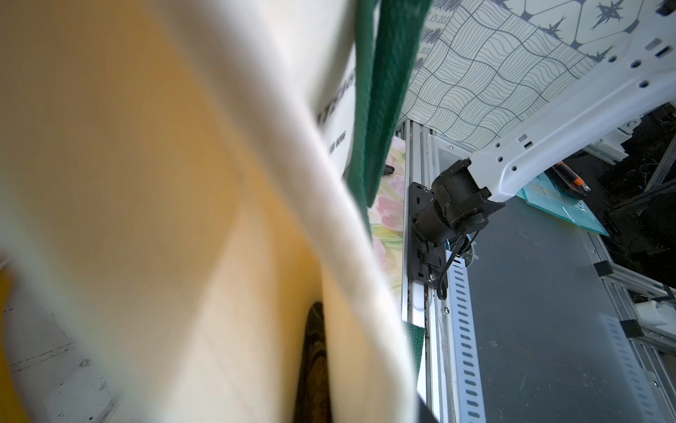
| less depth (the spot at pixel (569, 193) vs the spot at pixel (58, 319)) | The spot at pixel (58, 319). |
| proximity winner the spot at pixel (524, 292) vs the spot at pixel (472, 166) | The spot at pixel (472, 166). |
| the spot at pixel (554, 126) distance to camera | 242 millimeters. |
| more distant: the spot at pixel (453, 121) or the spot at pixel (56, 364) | The spot at pixel (453, 121). |
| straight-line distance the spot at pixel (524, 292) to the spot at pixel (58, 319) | 671 millimeters. |
